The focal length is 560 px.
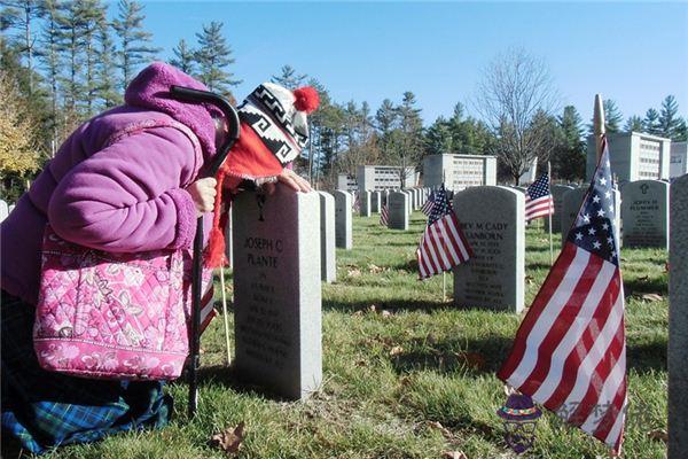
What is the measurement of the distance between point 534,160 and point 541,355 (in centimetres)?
3525

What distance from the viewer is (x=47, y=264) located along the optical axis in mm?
2320

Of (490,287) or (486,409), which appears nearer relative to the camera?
(486,409)

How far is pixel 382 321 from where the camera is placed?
18.1ft

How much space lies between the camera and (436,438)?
2922 millimetres

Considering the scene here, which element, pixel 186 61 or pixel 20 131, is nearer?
pixel 20 131

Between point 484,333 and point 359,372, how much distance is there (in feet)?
5.22

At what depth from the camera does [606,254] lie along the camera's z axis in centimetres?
259

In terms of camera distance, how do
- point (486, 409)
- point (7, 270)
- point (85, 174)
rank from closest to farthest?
1. point (85, 174)
2. point (7, 270)
3. point (486, 409)

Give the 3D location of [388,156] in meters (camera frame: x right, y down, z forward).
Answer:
(5.21, -8.59, 65.56)

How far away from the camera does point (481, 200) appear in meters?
6.19

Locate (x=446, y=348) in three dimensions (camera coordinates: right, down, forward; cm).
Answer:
(84, 98, 458)

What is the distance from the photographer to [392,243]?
1355 centimetres

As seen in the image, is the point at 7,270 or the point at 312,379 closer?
the point at 7,270

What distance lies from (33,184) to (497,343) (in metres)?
3.64

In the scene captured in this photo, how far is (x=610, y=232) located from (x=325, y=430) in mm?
1783

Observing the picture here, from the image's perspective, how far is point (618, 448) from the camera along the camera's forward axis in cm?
245

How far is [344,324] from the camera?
211 inches

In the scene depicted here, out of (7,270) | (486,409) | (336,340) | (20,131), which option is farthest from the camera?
(20,131)

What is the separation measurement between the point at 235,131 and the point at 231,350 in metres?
2.51

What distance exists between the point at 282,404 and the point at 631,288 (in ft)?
17.5

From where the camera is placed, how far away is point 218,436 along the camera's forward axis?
2.90 meters

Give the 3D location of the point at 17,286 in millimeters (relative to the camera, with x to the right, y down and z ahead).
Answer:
(-1475, 257, 2514)
